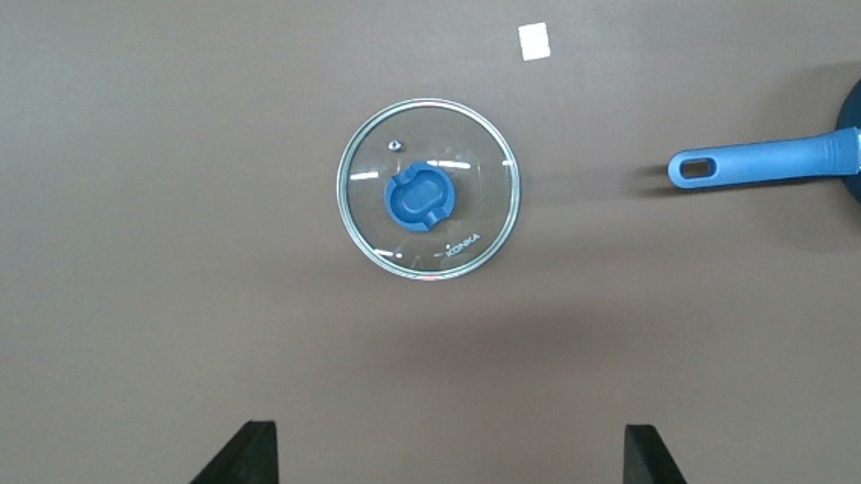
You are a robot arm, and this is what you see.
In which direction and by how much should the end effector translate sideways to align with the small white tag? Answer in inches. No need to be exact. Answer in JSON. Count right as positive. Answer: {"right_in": 2}
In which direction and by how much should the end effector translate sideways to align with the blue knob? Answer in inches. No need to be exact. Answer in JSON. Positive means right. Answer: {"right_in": -2}
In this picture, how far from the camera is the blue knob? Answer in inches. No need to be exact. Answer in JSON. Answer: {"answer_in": 20}
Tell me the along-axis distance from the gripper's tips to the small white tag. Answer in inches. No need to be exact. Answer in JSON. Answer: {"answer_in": 15}
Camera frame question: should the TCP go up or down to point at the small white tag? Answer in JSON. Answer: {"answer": "up"}
